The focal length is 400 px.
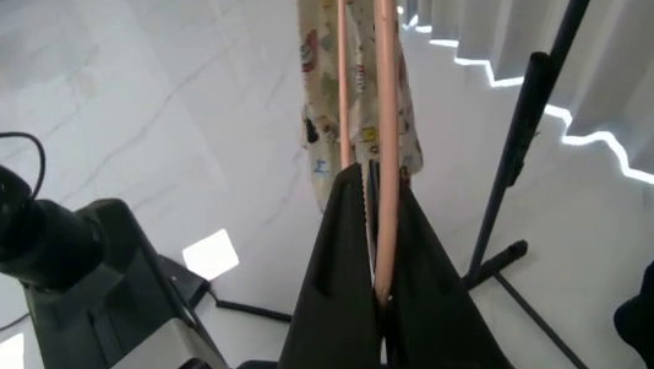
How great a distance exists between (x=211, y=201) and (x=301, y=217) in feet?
1.045

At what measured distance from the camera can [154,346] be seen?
390 mm

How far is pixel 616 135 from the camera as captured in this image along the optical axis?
1254mm

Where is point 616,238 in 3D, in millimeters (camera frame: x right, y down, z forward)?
(813, 151, 1083)

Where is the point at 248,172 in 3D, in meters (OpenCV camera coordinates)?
(-0.273, -0.043, 1.372)

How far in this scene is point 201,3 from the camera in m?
2.046

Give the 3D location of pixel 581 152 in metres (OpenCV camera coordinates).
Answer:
(0.821, -0.103, 1.253)

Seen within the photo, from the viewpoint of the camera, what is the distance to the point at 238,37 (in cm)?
182.7

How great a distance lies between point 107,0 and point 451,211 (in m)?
2.184

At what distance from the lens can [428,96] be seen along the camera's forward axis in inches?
59.04

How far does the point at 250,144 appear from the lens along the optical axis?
1.446 metres

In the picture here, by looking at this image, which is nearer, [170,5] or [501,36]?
[501,36]

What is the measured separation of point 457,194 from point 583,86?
557 millimetres

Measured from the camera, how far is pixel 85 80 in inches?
70.93

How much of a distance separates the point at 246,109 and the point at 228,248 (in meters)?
0.592

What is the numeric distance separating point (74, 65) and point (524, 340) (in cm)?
216.2

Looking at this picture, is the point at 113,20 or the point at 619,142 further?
the point at 113,20

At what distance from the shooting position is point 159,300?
1.380ft

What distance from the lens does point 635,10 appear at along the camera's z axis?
1.034 metres

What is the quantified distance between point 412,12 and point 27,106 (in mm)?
1757

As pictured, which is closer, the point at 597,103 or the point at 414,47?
the point at 597,103
